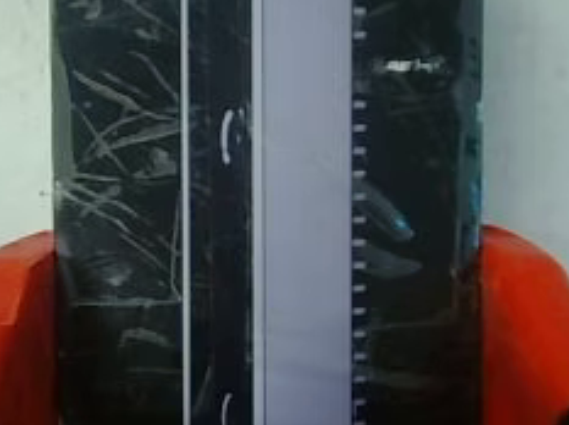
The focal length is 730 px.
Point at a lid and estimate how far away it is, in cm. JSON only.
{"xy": [299, 116], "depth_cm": 10.1}
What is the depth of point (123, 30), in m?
0.104
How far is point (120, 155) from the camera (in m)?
0.105
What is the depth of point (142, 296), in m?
0.105
